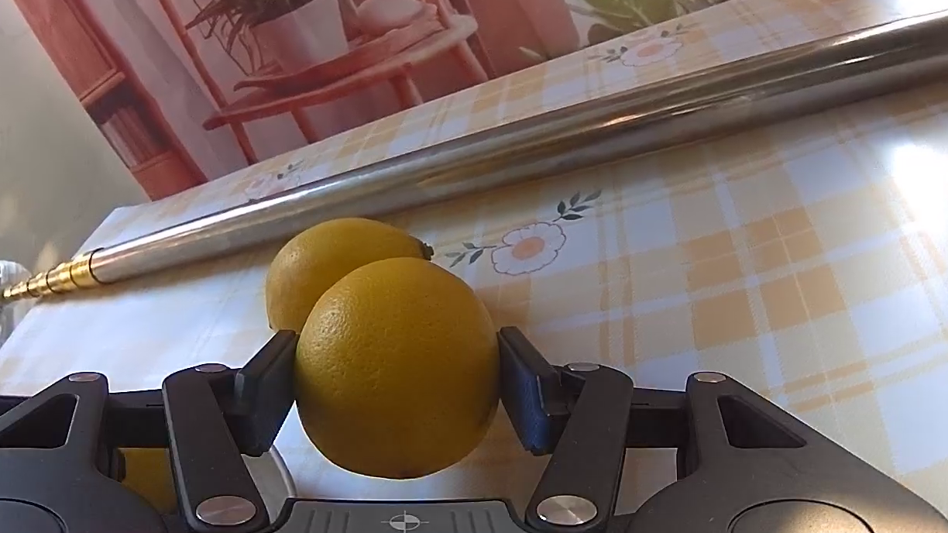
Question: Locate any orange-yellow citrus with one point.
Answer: (397, 366)

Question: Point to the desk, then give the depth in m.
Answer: (850, 282), 0.13 m

